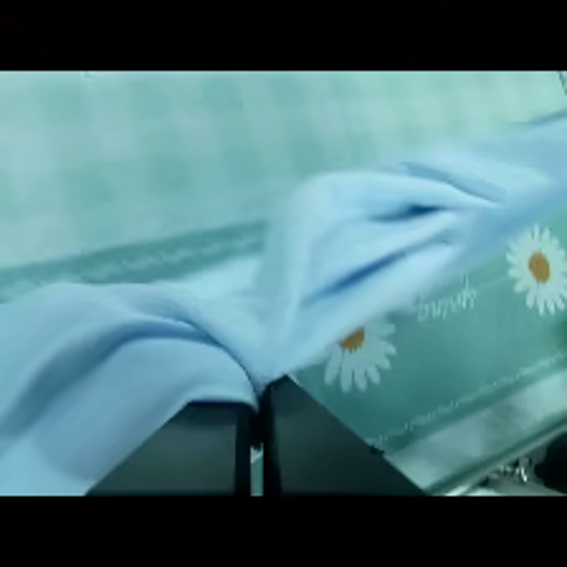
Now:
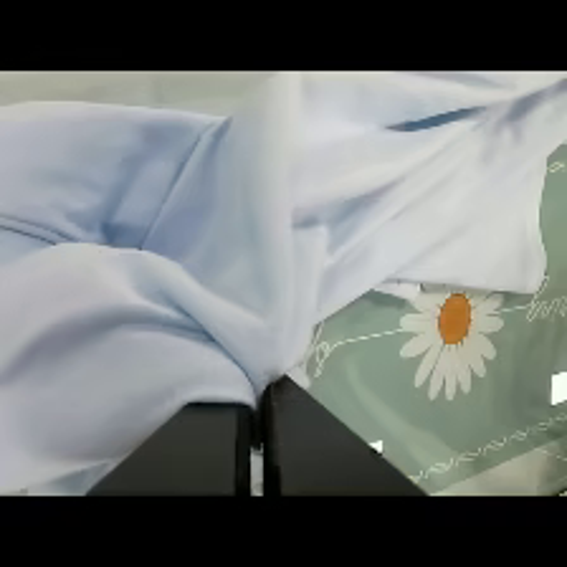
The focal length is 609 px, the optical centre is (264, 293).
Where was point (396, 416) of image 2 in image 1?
hidden
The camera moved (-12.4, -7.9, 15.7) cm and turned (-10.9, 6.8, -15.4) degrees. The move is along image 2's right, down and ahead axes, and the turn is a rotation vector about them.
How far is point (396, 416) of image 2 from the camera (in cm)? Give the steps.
Same point in image 1: hidden, so can't triangulate
Estimated depth ≈ 42.7 cm
